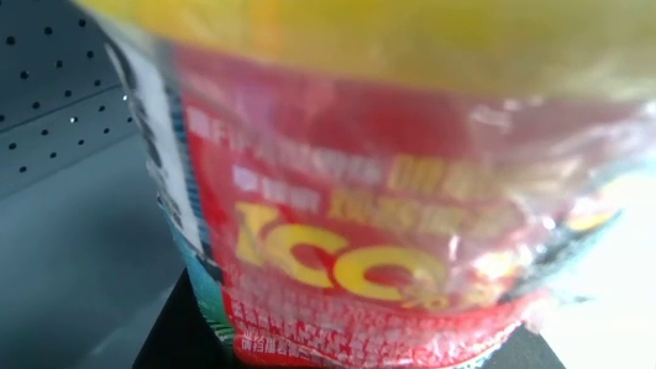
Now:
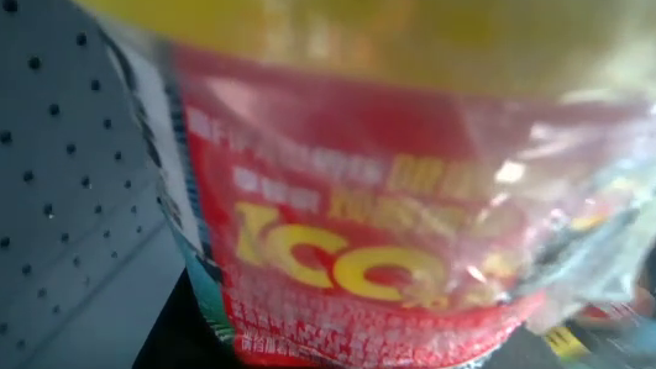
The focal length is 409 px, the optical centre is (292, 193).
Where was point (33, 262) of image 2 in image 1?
[42, 100]
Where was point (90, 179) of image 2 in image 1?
[94, 53]
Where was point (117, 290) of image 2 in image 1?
[103, 159]
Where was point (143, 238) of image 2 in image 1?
[132, 129]
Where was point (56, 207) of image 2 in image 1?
[64, 63]
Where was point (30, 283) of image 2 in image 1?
[36, 116]
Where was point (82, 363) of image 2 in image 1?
[63, 196]
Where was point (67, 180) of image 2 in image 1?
[76, 45]
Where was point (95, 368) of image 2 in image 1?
[72, 201]
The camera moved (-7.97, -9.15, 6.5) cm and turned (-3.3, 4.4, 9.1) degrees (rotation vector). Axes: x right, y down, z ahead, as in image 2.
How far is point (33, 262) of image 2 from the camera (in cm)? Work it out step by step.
In image 1: (42, 100)
Lens distortion: small
Corrected for the turn = (42, 100) rotated by (3.3, -4.4, -9.1) degrees = (-21, 116)
Parallax in y = 116 - 262 = -146 px
Pixels from centre = 116 - 193 = -77 px
Depth = (focal length · move down - pixels from centre · move ahead) / parallax = (409 · (-9.15) - (-77) · 6.5) / (-146) = (-3742.35 - (-500.5)) / (-146) = -3241.85 / (-146) = 22.2 cm
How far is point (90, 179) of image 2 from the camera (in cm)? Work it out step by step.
In image 1: (94, 53)
Lens distortion: small
Corrected for the turn = (94, 53) rotated by (3.3, -4.4, -9.1) degrees = (26, 57)
Parallax in y = 57 - 179 = -122 px
Pixels from centre = 57 - 193 = -136 px
Depth = (focal length · move down - pixels from centre · move ahead) / parallax = (409 · (-9.15) - (-136) · 6.5) / (-122) = (-3742.35 - (-884)) / (-122) = -2858.35 / (-122) = 23.4 cm
